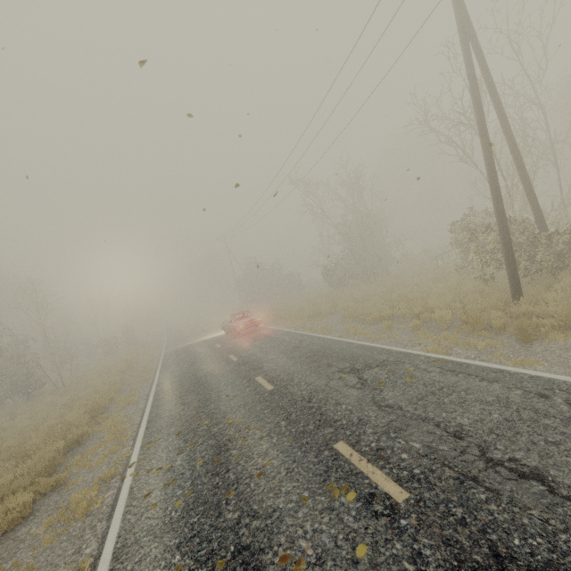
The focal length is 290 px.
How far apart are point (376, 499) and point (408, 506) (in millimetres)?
379

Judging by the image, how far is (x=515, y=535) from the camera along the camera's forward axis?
2.61 m

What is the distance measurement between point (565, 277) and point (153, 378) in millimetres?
17759

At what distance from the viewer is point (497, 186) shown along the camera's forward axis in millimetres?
8906

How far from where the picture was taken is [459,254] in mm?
15656

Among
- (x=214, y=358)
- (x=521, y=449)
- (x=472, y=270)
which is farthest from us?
(x=472, y=270)

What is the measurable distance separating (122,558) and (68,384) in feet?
79.6

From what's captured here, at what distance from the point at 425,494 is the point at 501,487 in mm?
794

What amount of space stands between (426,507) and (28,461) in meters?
10.6

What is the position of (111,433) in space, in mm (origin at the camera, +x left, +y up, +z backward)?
(5698, -4849, -9375)

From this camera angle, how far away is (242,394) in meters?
8.28

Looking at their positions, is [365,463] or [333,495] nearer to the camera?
[333,495]

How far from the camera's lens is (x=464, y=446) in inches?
150

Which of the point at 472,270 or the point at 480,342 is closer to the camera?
the point at 480,342

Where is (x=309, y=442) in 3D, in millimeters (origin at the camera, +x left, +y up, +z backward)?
(-414, -2742, -5000)

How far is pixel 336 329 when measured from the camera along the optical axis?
44.2 feet

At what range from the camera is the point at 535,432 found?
371cm

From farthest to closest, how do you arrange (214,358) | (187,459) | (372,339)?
(214,358)
(372,339)
(187,459)

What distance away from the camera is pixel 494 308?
361 inches

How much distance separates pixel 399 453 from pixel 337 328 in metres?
9.57

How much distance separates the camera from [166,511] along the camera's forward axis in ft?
14.9

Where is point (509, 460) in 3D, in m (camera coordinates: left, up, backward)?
(-2.67, -2.09, -3.40)
